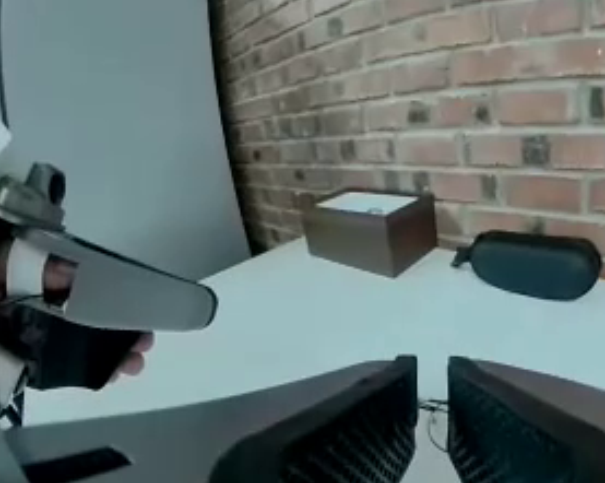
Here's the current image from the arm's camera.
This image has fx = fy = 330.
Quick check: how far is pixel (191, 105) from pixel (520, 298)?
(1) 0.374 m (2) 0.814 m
2

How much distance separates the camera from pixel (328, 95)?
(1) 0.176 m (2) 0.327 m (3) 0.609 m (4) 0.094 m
3

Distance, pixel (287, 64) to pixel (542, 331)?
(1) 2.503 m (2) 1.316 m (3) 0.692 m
3

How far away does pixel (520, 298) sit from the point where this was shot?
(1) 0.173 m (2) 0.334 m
2

